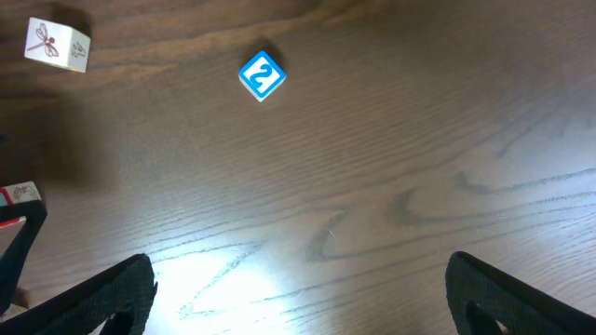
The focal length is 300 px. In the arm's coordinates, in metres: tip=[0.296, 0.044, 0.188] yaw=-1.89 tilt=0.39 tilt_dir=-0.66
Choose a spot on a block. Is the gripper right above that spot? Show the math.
Block: pixel (57, 46)
Where the gripper would land: (268, 188)
Gap right in the image ≈ -0.164 m
Gap up in the image ≈ 0.118 m
Image right, in the arm's axes = (cos(yaw), sin(yaw)) = (cos(-1.89), sin(-1.89)) = (-0.314, -0.949)
Image up, in the arm's axes = (-sin(yaw), cos(yaw)) = (0.949, -0.314)
Move = gap right × image right + gap up × image up = -0.164 × (-0.314, -0.949) + 0.118 × (0.949, -0.314) = (0.163, 0.119) m
Target = tip + move = (0.296, 0.044) + (0.163, 0.119) = (0.459, 0.163) m
Distance to move = √(0.163² + 0.119²) = 0.202 m
Lined up (within 0.02 m)? 0.202 ≥ 0.02, so no
